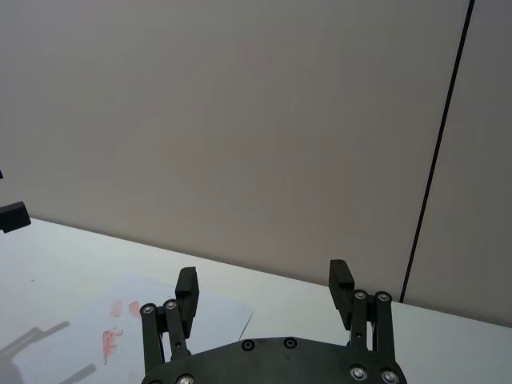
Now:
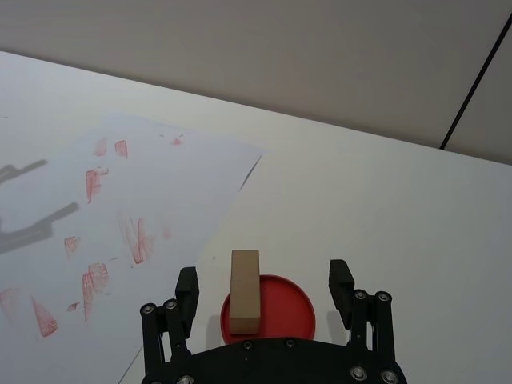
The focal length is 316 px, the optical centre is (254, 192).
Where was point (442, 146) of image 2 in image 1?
[400, 300]
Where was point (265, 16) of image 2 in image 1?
[253, 205]
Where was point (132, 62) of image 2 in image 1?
[146, 231]
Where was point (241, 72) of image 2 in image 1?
[235, 241]
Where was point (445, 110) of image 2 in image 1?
[396, 272]
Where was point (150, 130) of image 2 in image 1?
[159, 291]
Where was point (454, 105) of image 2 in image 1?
[402, 268]
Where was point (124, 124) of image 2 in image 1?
[137, 286]
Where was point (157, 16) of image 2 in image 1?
[171, 201]
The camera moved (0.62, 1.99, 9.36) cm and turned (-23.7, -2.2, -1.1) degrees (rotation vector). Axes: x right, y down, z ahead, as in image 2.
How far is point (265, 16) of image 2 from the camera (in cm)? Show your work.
Same point in image 1: (253, 205)
Lens distortion: small
Corrected for the turn = (253, 205) rotated by (23.7, 2.2, 1.1) degrees = (267, 69)
Disparity in y = 69 - 16 = 53 px
Pixels from centre = 69 - 192 = -123 px
Depth = (focal length * move down - pixels from centre * move ahead) / disparity = (316 * 1.99 - (-123) * 9.36) / 53 = (628.84 - (-1151.28)) / 53 = 1780.12 / 53 = 33.6 cm
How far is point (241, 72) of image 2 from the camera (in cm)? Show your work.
Same point in image 1: (235, 241)
Lens distortion: small
Corrected for the turn = (235, 241) rotated by (23.7, 2.2, 1.1) degrees = (247, 108)
Disparity in y = 108 - 72 = 36 px
Pixels from centre = 108 - 192 = -84 px
Depth = (focal length * move down - pixels from centre * move ahead) / disparity = (316 * 1.99 - (-84) * 9.36) / 36 = (628.84 - (-786.24)) / 36 = 1415.08 / 36 = 39.3 cm
